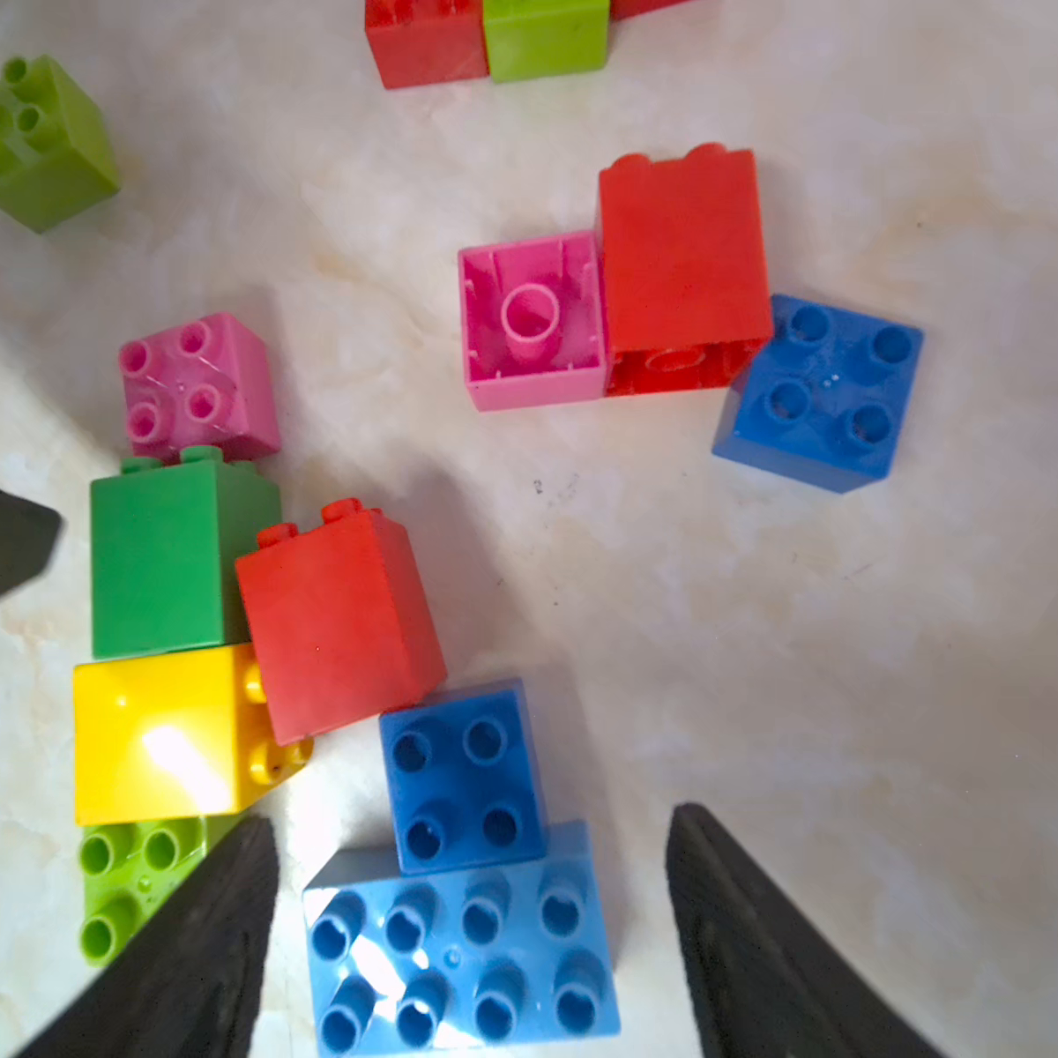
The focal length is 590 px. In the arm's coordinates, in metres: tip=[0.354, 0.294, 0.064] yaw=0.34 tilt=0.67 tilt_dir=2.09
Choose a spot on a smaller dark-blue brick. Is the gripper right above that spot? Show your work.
Smaller dark-blue brick: at (463, 778)
Going straight down, the gripper lands at: (497, 792)
Offset right in the picture ≈ -0.008 m
Offset up in the picture ≈ 0.002 m
Picture right, in the arm's axes = (cos(yaw), sin(yaw)) = (cos(0.34), sin(0.34)) = (0.943, 0.333)
Picture up, in the arm's axes = (-sin(yaw), cos(yaw)) = (-0.333, 0.943)
Move = offset right × picture right + offset up × picture up = -0.008 × (0.943, 0.333) + 0.002 × (-0.333, 0.943) = (-0.008, -0.001) m
Goal = tip + move = (0.354, 0.294) + (-0.008, -0.001) = (0.346, 0.293) m
Length of the move = √((-0.008)² + (-0.001)²) = 0.008 m
Lined up (within 0.02 m)? 0.008 < 0.02, so yes
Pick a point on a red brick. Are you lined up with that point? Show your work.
Red brick: at (337, 622)
Going straight down, the gripper lands at: (497, 792)
Offset right in the picture ≈ -0.034 m
Offset up in the picture ≈ 0.033 m
Picture right, in the arm's axes = (cos(yaw), sin(yaw)) = (cos(0.34), sin(0.34)) = (0.943, 0.333)
Picture up, in the arm's axes = (-sin(yaw), cos(yaw)) = (-0.333, 0.943)
Move = offset right × picture right + offset up × picture up = -0.034 × (0.943, 0.333) + 0.033 × (-0.333, 0.943) = (-0.043, 0.020) m
Goal = tip + move = (0.354, 0.294) + (-0.043, 0.020) = (0.311, 0.314) m
Length of the move = √((-0.043)² + 0.020²) = 0.047 m
Lined up (within 0.02 m)? 0.047 ≥ 0.02, so no
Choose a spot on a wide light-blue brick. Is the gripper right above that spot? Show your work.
Wide light-blue brick: at (463, 951)
Going straight down, the gripper lands at: (497, 792)
Offset right in the picture ≈ -0.008 m
Offset up in the picture ≈ -0.031 m
Picture right, in the arm's axes = (cos(yaw), sin(yaw)) = (cos(0.34), sin(0.34)) = (0.943, 0.333)
Picture up, in the arm's axes = (-sin(yaw), cos(yaw)) = (-0.333, 0.943)
Move = offset right × picture right + offset up × picture up = -0.008 × (0.943, 0.333) + (-0.031) × (-0.333, 0.943) = (0.003, -0.032) m
Goal = tip + move = (0.354, 0.294) + (0.003, -0.032) = (0.357, 0.262) m
Length of the move = √(0.003² + (-0.032)²) = 0.032 m
Lined up (within 0.02 m)? 0.032 ≥ 0.02, so no
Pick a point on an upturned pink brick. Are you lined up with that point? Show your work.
Upturned pink brick: at (532, 321)
Going straight down, the gripper lands at: (497, 792)
Offset right in the picture ≈ 0.009 m
Offset up in the picture ≈ 0.102 m
Picture right, in the arm's axes = (cos(yaw), sin(yaw)) = (cos(0.34), sin(0.34)) = (0.943, 0.333)
Picture up, in the arm's axes = (-sin(yaw), cos(yaw)) = (-0.333, 0.943)
Move = offset right × picture right + offset up × picture up = 0.009 × (0.943, 0.333) + 0.102 × (-0.333, 0.943) = (-0.025, 0.099) m
Goal = tip + move = (0.354, 0.294) + (-0.025, 0.099) = (0.329, 0.393) m
Length of the move = √((-0.025)² + 0.099²) = 0.102 m
Lined up (within 0.02 m)? 0.102 ≥ 0.02, so no
